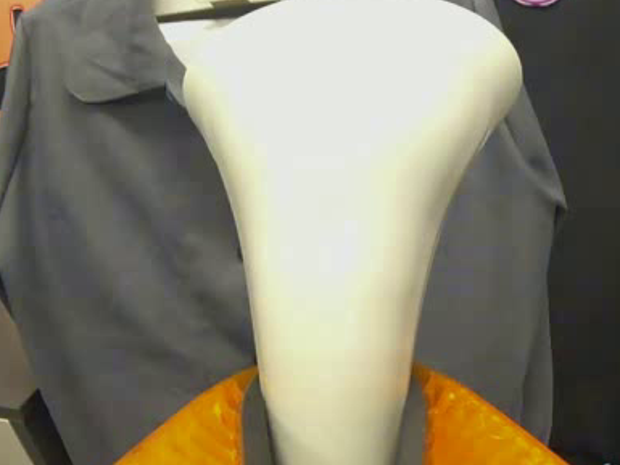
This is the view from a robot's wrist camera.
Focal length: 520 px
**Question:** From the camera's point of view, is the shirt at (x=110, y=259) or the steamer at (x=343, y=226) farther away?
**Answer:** shirt

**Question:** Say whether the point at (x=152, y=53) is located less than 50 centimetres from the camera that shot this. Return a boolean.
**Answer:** True

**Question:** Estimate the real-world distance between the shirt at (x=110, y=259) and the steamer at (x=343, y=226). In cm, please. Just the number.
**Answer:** 29.4

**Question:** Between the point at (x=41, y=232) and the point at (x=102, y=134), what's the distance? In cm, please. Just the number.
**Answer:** 10.0

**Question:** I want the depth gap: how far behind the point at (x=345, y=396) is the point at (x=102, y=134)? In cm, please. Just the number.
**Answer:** 24.1

